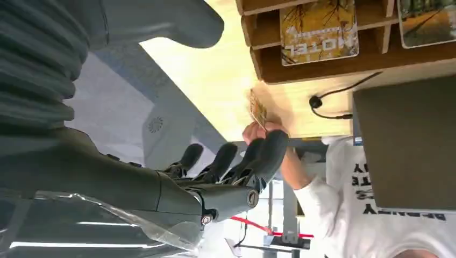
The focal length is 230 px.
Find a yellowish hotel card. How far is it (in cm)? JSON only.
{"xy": [319, 30], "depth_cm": 16.5}
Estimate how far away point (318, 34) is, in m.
0.17
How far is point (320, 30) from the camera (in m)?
0.17
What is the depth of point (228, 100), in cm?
48.8
